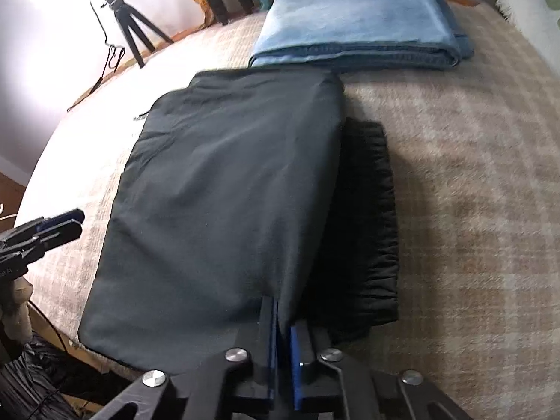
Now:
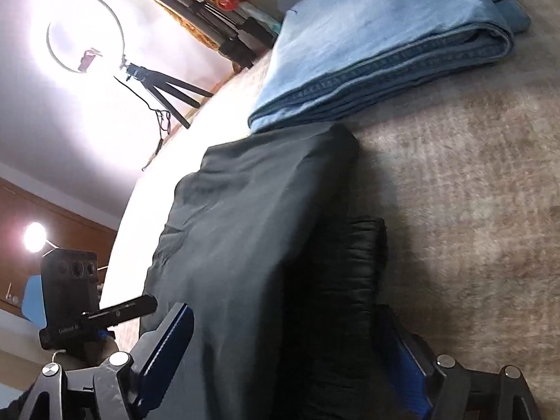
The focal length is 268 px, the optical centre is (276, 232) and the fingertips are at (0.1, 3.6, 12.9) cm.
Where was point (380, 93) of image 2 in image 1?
[365, 65]
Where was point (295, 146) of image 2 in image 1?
[304, 77]
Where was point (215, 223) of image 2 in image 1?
[221, 122]
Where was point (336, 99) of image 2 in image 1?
[334, 59]
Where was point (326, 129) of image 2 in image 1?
[329, 72]
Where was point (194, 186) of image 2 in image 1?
[184, 98]
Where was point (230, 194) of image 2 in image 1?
[232, 103]
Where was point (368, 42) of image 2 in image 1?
[362, 32]
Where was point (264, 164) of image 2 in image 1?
[271, 84]
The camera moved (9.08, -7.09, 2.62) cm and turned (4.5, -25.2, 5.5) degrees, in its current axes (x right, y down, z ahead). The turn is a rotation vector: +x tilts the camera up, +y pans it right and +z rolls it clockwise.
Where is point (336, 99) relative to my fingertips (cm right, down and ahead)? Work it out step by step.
Same point in image 1: (334, 59)
Lens distortion: large, but it mostly cancels out here
Without the rotation = (334, 59) rotated by (-4.5, 25.2, -5.5) degrees = (452, 45)
Shift in x = 452 - 336 = 116 px
Pixels from centre = 452 - 276 = 176 px
Depth = (focal length * move right - pixels from centre * move ahead) / shift = (268 * 9.08 - 176 * 2.62) / 116 = (2433.44 - 461.12) / 116 = 1972.32 / 116 = 17.0 cm
Right of the camera: about 4.2 cm
Down from the camera: about -9.5 cm
Offset = (right, down, depth) - fingertips = (4.2, -9.5, 17.0) - (0.1, 3.6, 12.9) = (4.1, -13.1, 4.1) cm
Is that point where the fingertips would close? no
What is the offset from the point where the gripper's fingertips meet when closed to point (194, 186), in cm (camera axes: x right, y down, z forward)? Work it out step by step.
Same point in image 1: (184, 98)
Lens distortion: too large to triangulate
Estimated depth: about 25.1 cm
Right of the camera: about -8.0 cm
Down from the camera: about -4.5 cm
Offset = (right, down, depth) - fingertips = (-8.0, -4.5, 25.1) - (0.1, 3.6, 12.9) = (-8.1, -8.1, 12.2) cm
Is that point where the fingertips would close? no
